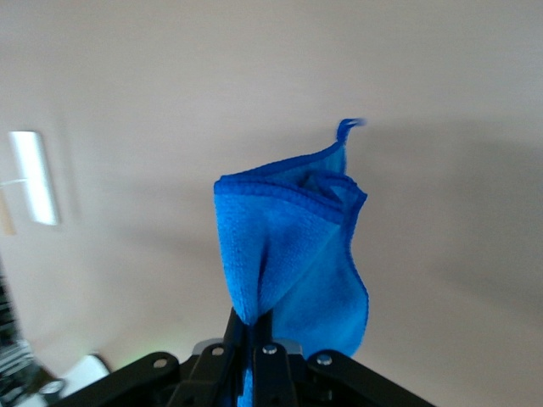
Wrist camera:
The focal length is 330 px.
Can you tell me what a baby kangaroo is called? A joey
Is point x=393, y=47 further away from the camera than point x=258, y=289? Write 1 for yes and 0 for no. 1
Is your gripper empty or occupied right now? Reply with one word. Occupied
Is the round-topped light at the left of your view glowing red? No, the light at the left is rectangular and glows white.
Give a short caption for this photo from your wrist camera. Gripper holding up a blue cloth
